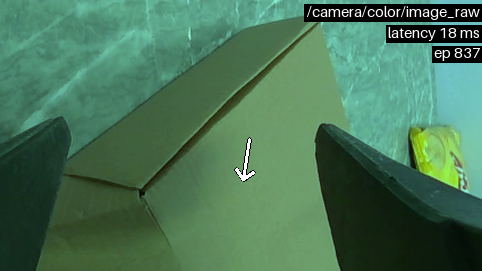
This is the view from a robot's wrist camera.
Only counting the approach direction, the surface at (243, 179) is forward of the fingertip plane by 0.8 inches.
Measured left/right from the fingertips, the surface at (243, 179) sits 0.9 inches to the right.
